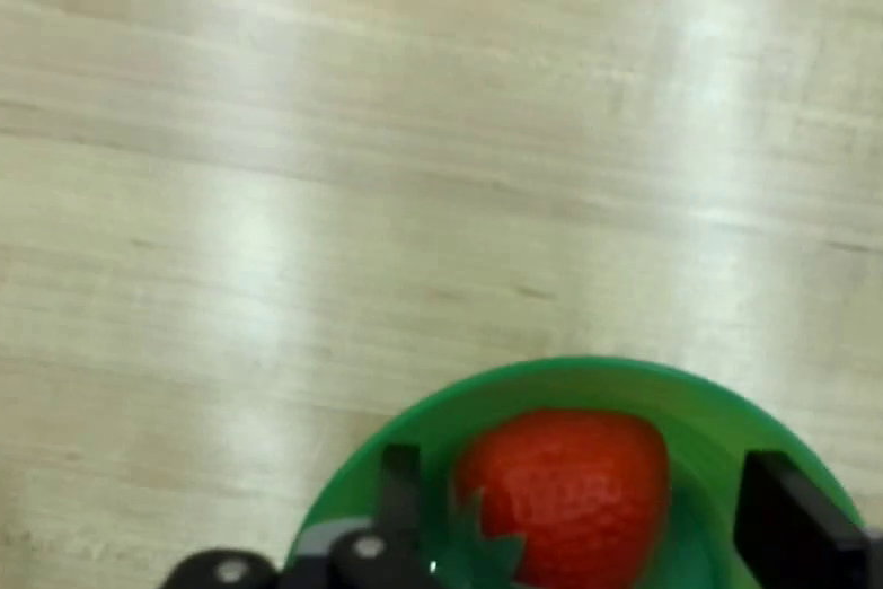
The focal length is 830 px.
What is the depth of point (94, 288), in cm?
20.0
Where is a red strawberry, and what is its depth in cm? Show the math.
Pixel: (565, 469)
Edge pixels: (520, 416), (640, 576)
Size in pixels = √((640 - 520)² + (576 - 416)²) = 200 px
True size ≈ 4.3 cm
Depth = focal length · true size / size in pixels = 830 · 4.3 / 200 = 17.8 cm
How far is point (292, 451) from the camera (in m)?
0.203
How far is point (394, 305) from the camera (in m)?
0.201
